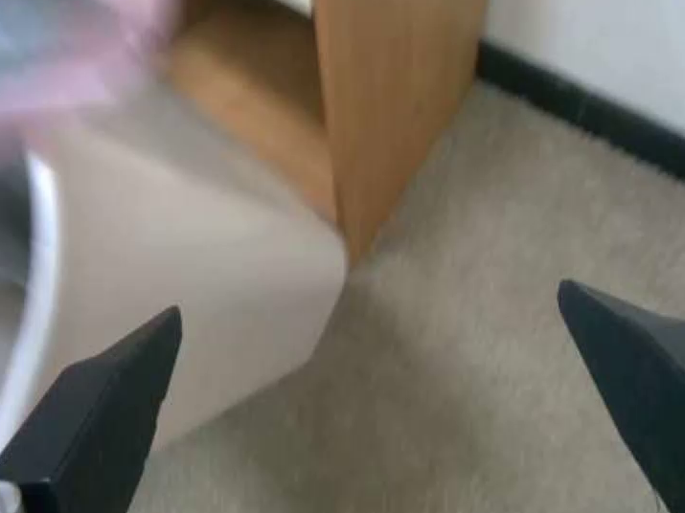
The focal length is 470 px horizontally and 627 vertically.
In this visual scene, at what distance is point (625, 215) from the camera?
1.950ft

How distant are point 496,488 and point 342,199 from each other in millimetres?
276

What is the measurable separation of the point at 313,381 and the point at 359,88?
0.252m

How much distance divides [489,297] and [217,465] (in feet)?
1.142

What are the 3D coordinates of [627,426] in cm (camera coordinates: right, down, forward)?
(6.3, 2.8, 10.2)

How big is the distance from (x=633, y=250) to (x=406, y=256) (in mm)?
277

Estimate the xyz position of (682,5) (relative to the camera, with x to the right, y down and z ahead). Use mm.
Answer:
(361, -200, 495)

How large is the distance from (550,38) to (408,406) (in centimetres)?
40.2

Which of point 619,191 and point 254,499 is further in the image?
point 619,191

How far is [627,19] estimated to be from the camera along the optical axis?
0.536 m

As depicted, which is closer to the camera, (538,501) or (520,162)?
(538,501)

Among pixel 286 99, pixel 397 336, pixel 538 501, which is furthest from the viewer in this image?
pixel 286 99

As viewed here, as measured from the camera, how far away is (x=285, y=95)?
0.654 m

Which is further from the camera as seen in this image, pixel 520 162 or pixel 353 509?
pixel 520 162

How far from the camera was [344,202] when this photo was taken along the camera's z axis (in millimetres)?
498

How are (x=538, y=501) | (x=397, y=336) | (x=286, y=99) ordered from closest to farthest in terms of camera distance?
(x=538, y=501) → (x=397, y=336) → (x=286, y=99)

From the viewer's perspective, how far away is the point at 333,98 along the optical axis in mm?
413

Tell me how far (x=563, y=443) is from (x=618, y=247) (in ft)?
0.684

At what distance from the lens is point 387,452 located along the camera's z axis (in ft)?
1.646

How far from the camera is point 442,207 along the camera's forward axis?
0.625 metres

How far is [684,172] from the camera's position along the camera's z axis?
1.935 feet

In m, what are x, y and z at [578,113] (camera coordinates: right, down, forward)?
(0.322, -0.147, 0.636)

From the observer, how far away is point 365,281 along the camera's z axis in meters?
0.587
